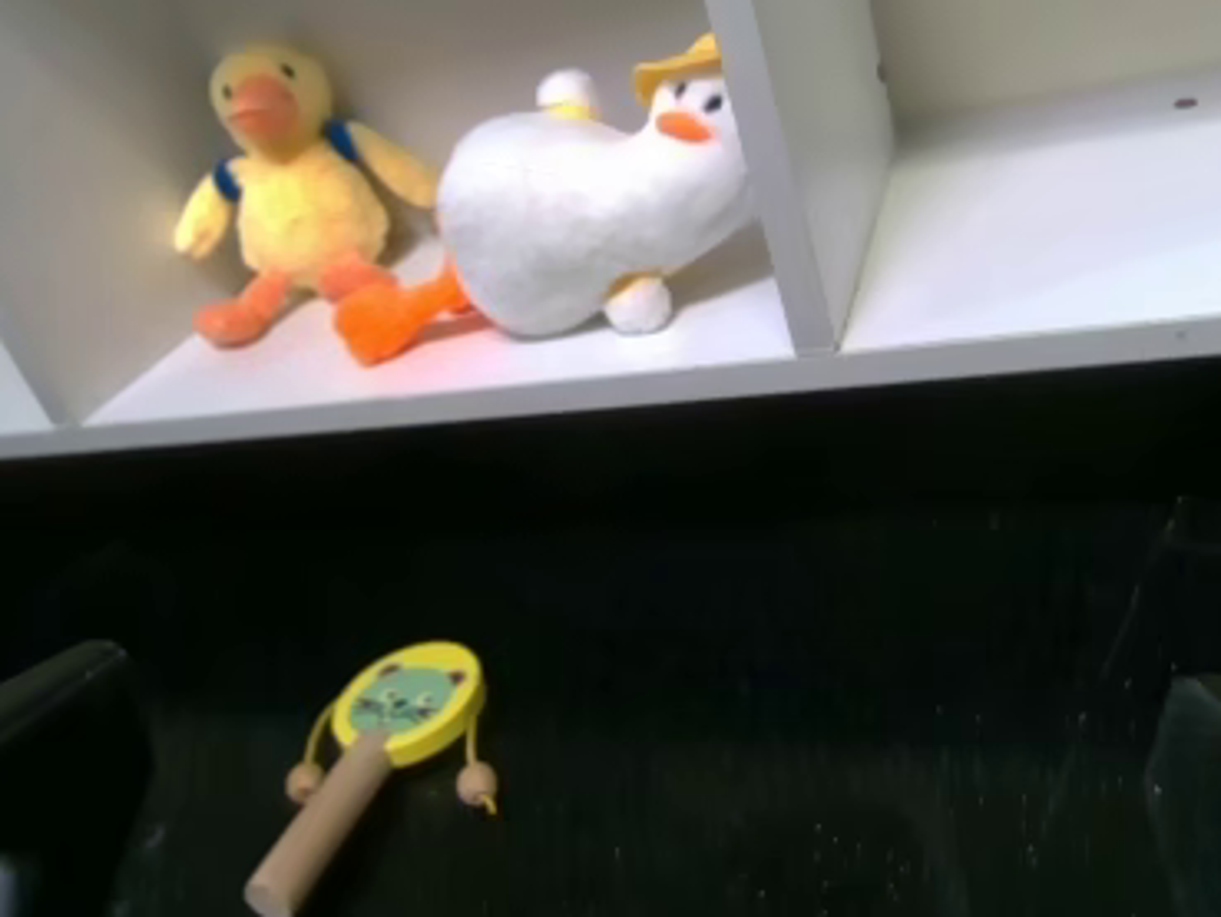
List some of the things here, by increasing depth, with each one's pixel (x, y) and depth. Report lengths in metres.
white duck plush toy: [550, 220], 0.353 m
white shelf: [299, 379], 0.414 m
yellow duck plush toy: [299, 196], 0.468 m

